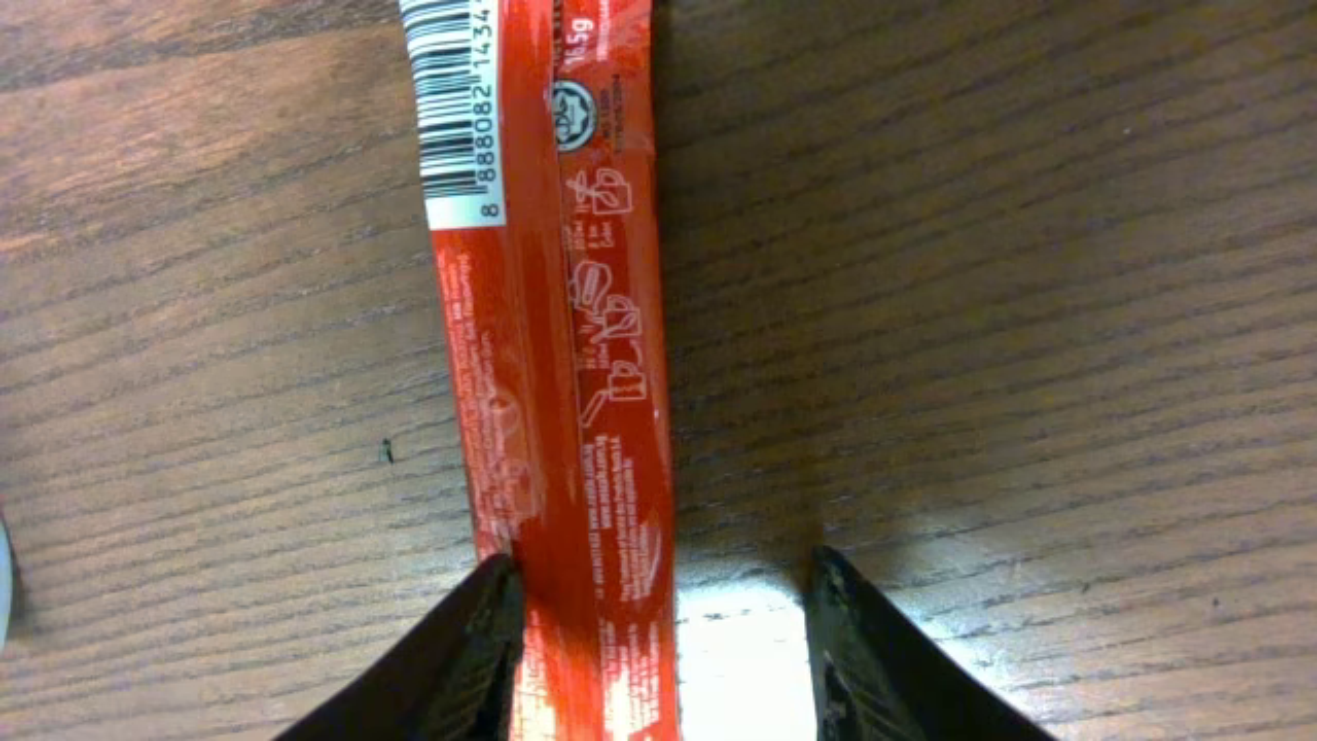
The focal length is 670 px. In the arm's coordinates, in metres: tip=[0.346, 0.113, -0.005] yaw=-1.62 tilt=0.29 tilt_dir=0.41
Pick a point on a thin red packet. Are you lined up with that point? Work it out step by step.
Thin red packet: pixel (527, 68)
Spot straight below the gripper: (651, 612)
Error right in the image ≈ -0.015 m
Error up in the image ≈ 0.071 m
Image right, in the arm's axes = (cos(yaw), sin(yaw)) = (cos(-1.62), sin(-1.62)) = (-0.049, -0.999)
Image up, in the arm's axes = (-sin(yaw), cos(yaw)) = (0.999, -0.049)
Move = error right × image right + error up × image up = -0.015 × (-0.049, -0.999) + 0.071 × (0.999, -0.049) = (0.072, 0.012) m
New position = tip + move = (0.346, 0.113) + (0.072, 0.012) = (0.418, 0.125) m
Distance to move = √(0.072² + 0.012²) = 0.073 m
Lined up (within 0.02 m)? 0.073 ≥ 0.02, so no
